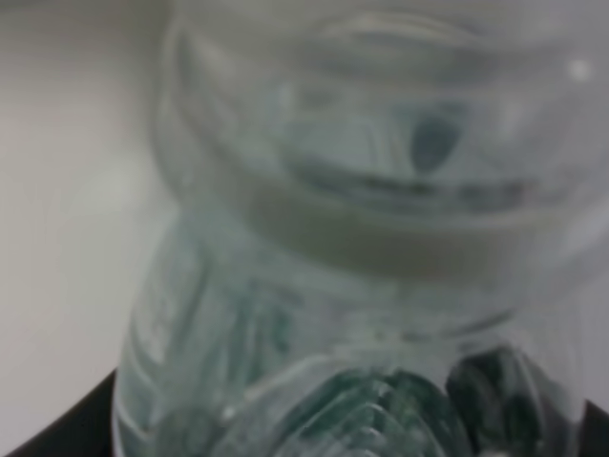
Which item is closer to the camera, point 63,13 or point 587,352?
point 63,13

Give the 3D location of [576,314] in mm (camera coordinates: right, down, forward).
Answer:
(122, 38, 261)

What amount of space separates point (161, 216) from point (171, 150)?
0.127ft

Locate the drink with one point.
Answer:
(362, 286)

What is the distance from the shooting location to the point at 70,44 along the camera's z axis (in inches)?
6.95

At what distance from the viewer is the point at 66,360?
9.68 inches

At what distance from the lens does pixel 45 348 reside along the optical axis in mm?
232

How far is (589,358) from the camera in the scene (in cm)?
26.2

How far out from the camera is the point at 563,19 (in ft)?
0.949

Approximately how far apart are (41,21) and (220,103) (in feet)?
0.272

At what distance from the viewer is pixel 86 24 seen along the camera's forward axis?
0.177 metres

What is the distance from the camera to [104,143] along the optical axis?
0.206m

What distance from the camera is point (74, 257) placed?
22.1 cm

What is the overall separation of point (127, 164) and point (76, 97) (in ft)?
0.125

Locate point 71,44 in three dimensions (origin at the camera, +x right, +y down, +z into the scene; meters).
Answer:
(-0.071, -0.056, 0.177)

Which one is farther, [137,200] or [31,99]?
[137,200]

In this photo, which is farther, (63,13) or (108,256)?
(108,256)

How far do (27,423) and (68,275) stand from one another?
7.2 cm
